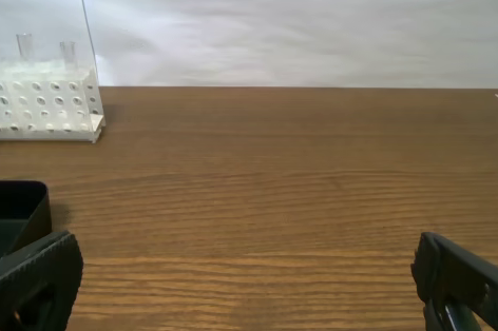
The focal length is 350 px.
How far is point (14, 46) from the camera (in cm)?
56.7
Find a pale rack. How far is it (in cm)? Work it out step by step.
Position in the image: (14, 101)
Edge pixels: (17, 63), (17, 139)
Size in pixels = 139 - 63 = 76 px
True size ≈ 9.8 cm
Depth = focal length × true size / size in pixels = 350 × 9.8 / 76 = 45.1 cm
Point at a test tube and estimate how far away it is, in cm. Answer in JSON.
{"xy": [26, 50], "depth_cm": 52.9}
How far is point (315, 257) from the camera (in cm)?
31.0
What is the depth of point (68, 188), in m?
0.378
